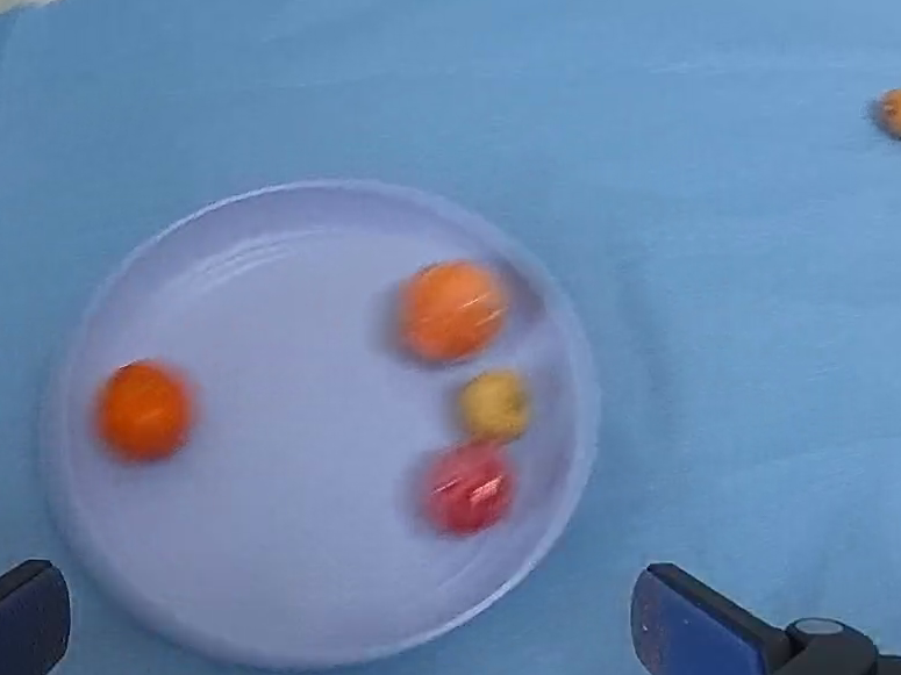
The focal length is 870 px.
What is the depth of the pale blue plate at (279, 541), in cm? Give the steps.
True size ≈ 20.3 cm
Opposite edges: (44, 425), (595, 425)
Size in pixels = 595 - 44 = 551 px
Distance from the camera = focal length * true size / size in pixels = 870 * 20.3 / 551 = 32.1 cm
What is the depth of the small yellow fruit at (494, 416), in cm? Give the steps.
True size ≈ 2.6 cm
Opposite edges: (494, 371), (494, 442)
Size in pixels = 442 - 371 = 71 px
Distance from the camera = focal length * true size / size in pixels = 870 * 2.6 / 71 = 31.9 cm
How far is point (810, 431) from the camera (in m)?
0.32
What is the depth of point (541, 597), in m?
0.29
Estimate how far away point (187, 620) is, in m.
0.28
